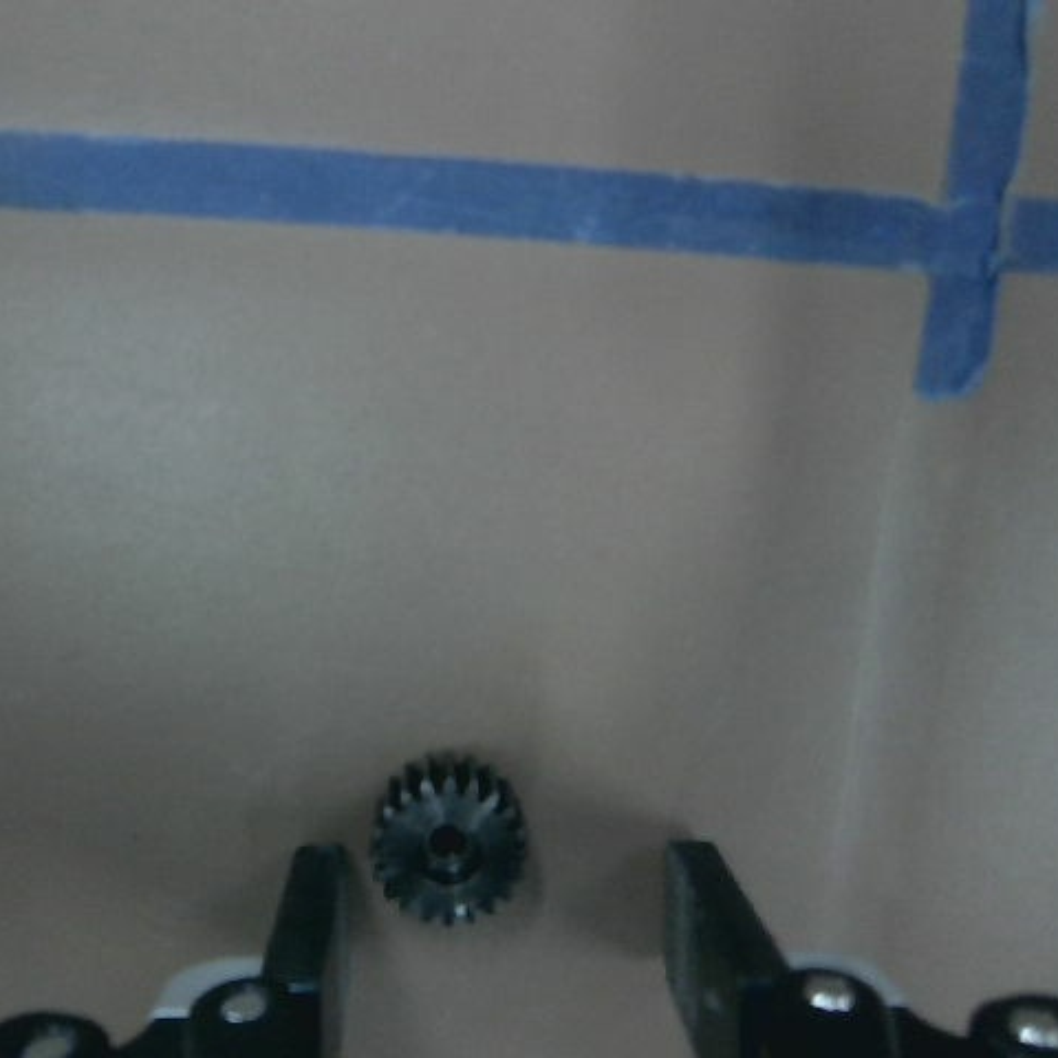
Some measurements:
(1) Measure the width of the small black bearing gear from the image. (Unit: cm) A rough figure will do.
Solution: 2 centimetres
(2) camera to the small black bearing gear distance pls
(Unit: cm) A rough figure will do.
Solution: 15 centimetres
